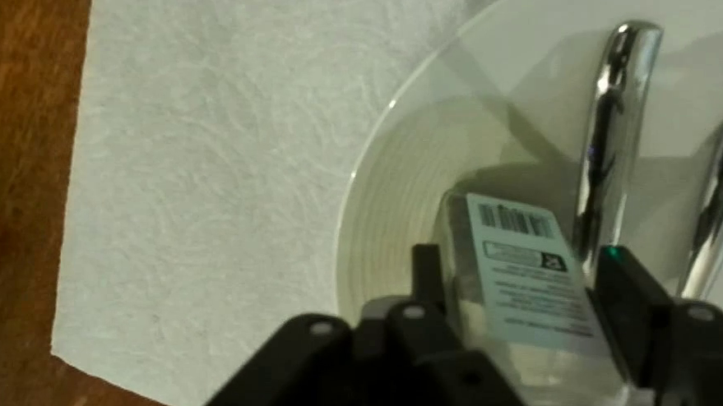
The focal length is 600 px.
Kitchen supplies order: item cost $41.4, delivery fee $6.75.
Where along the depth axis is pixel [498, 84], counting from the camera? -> 18.9 centimeters
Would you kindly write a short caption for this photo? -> Gripper at a labelled clear container
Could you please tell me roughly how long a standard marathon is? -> A standard marathon is about 42.2 kilometres long.
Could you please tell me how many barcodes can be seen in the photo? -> There is one barcode in view.
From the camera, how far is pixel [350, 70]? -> 21.0 centimeters
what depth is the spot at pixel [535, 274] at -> 15.9 centimeters
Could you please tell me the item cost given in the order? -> $41.4
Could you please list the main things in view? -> White dish, labelled clear container, shiny metal handles, white paper towel, brown wooden surface, black gripper
